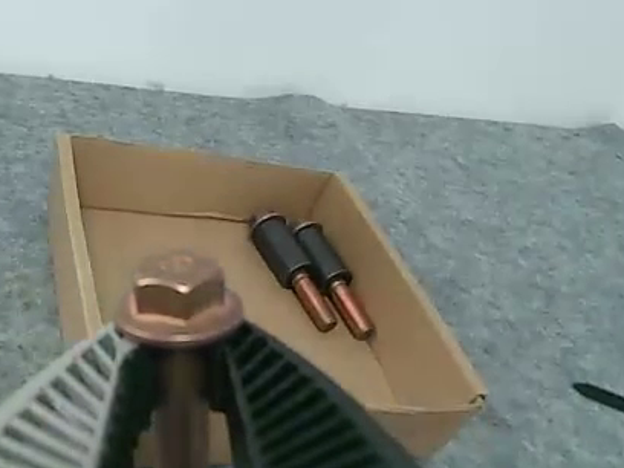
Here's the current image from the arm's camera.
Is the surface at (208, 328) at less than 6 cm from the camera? No.
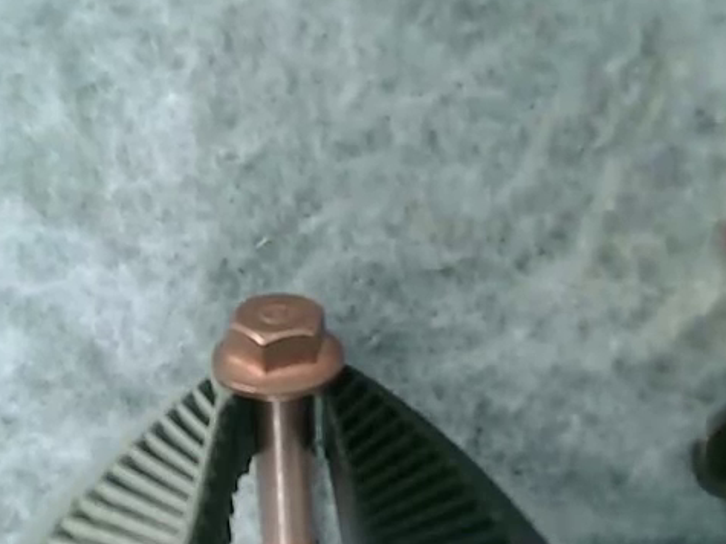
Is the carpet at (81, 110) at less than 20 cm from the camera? Yes.
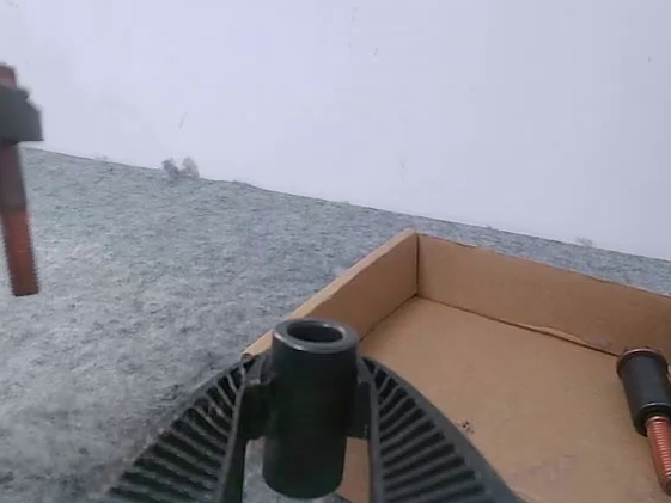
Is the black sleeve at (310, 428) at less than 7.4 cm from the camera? No.
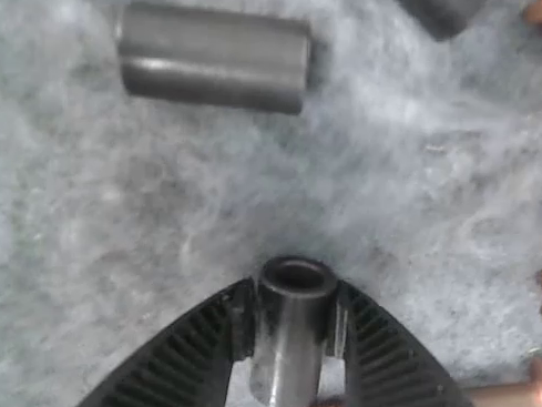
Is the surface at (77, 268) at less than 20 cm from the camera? Yes.
